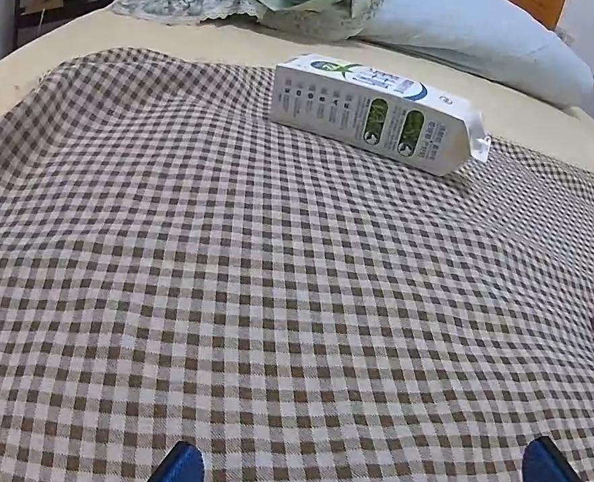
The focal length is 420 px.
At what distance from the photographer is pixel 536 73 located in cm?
101.7

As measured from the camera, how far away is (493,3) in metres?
1.009

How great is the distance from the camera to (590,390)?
0.211 meters

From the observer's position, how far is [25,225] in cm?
22.7

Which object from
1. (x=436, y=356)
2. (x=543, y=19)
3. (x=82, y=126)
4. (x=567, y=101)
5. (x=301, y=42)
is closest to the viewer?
(x=436, y=356)

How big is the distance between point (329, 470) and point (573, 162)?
76.1 centimetres

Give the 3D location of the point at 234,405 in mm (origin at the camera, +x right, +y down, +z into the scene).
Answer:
(-28, 68, 165)

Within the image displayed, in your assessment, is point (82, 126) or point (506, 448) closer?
point (506, 448)

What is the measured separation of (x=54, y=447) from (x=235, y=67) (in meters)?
0.427

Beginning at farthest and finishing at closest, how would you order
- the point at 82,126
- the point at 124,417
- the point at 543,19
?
the point at 543,19
the point at 82,126
the point at 124,417

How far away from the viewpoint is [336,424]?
165 millimetres

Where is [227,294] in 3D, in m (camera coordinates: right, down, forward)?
(-0.037, 0.027, 0.213)

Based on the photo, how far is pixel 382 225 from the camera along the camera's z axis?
11.44 inches

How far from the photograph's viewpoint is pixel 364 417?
0.170 m

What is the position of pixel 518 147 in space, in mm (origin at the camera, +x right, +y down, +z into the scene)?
(343, -166, 588)

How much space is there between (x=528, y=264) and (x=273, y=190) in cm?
21.5

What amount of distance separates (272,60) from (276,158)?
36.2cm

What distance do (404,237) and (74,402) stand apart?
0.754 ft

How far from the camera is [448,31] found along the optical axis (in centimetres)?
95.1

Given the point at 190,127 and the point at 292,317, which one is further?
the point at 190,127

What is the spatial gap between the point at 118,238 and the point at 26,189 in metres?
0.102

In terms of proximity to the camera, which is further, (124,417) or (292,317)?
(292,317)

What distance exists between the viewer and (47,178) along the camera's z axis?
264 millimetres
